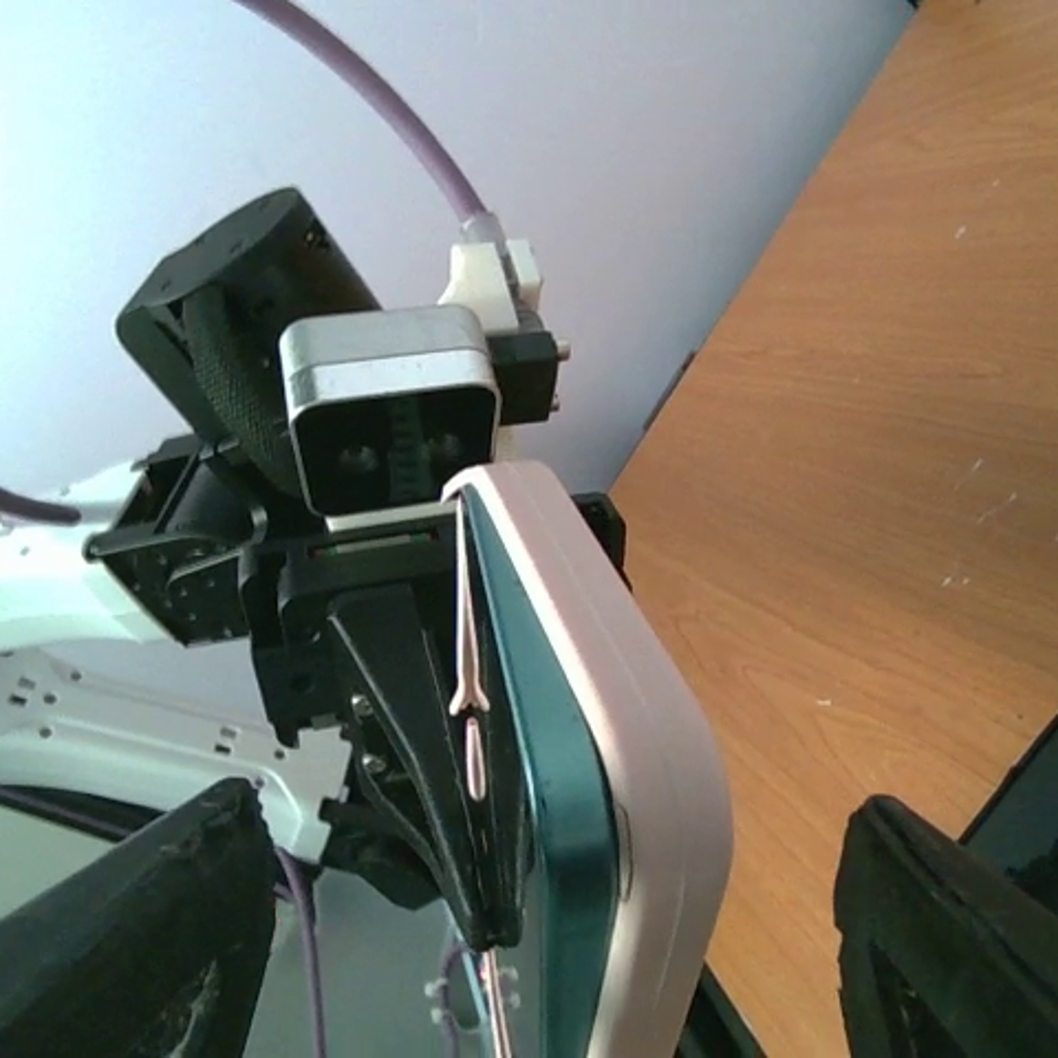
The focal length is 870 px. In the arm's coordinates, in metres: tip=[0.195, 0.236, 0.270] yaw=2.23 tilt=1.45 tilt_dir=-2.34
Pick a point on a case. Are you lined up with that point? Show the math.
Case: at (671, 706)
Going straight down, the gripper lands: right of the image
Offset right in the image ~ 0.019 m (as if seen from straight overhead; perspective puts the point's pixel left of the landing spot)
Offset up in the image ~ 0.003 m
Image right, in the arm's axes = (cos(yaw), sin(yaw)) = (cos(2.23), sin(2.23)) = (-0.612, 0.790)
Image up, in the arm's axes = (-sin(yaw), cos(yaw)) = (-0.790, -0.612)
Move = offset right * image right + offset up * image up = 0.019 * (-0.612, 0.790) + 0.003 * (-0.790, -0.612) = (-0.014, 0.013) m
Goal = tip + move = (0.195, 0.236) + (-0.014, 0.013) = (0.181, 0.249) m
Length of the move = sqrt((-0.014)**2 + 0.013**2) = 0.019 m
Lined up (within 0.02 m)? 0.019 < 0.02, so yes
